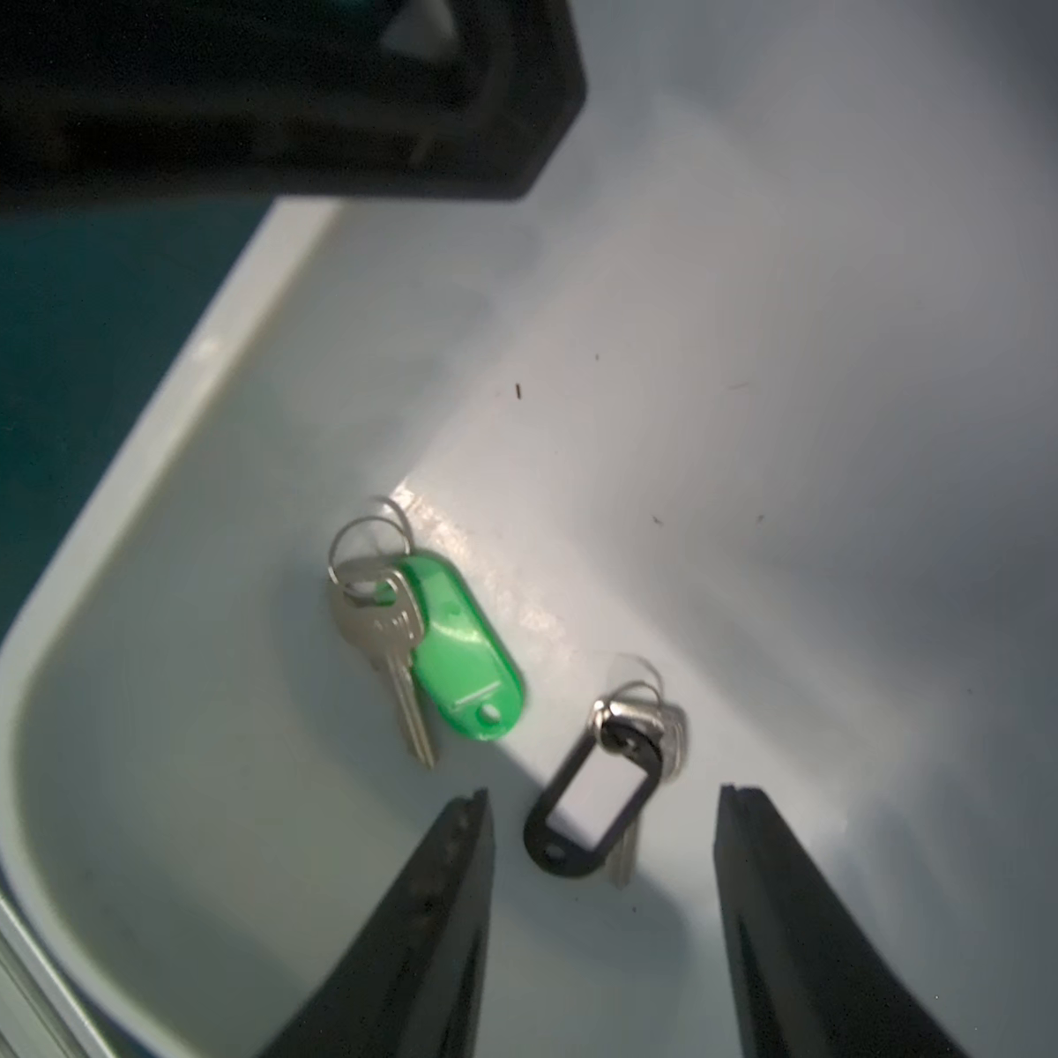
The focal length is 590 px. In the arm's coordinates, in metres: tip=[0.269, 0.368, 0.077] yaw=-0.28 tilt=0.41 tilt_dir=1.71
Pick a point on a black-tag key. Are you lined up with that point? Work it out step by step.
Black-tag key: at (609, 779)
Where the gripper would land: (648, 708)
Error right in the image: about -0.010 m
Error up in the image: about -0.020 m
Image right, in the arm's axes = (cos(yaw), sin(yaw)) = (cos(-0.28), sin(-0.28)) = (0.961, -0.276)
Image up, in the arm's axes = (-sin(yaw), cos(yaw)) = (0.276, 0.961)
Move = error right * image right + error up * image up = -0.010 * (0.961, -0.276) + (-0.020) * (0.276, 0.961) = (-0.015, -0.016) m
Target = tip + move = (0.269, 0.368) + (-0.015, -0.016) = (0.254, 0.352) m
Distance to move = sqrt((-0.015)^2 + (-0.016)^2) = 0.022 m
Lined up (within 0.02 m)? 0.022 >= 0.02, so no
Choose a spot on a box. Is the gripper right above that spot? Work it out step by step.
Box: at (150, 440)
Where the gripper would land: (648, 708)
Error right in the image: about -0.055 m
Error up in the image: about 0.061 m
Image right, in the arm's axes = (cos(yaw), sin(yaw)) = (cos(-0.28), sin(-0.28)) = (0.961, -0.276)
Image up, in the arm's axes = (-sin(yaw), cos(yaw)) = (0.276, 0.961)
Move = error right * image right + error up * image up = -0.055 * (0.961, -0.276) + 0.061 * (0.276, 0.961) = (-0.036, 0.074) m
Target = tip + move = (0.269, 0.368) + (-0.036, 0.074) = (0.233, 0.442) m
Distance to move = sqrt((-0.036)^2 + 0.074^2) = 0.082 m
Lined up (within 0.02 m)? 0.082 >= 0.02, so no
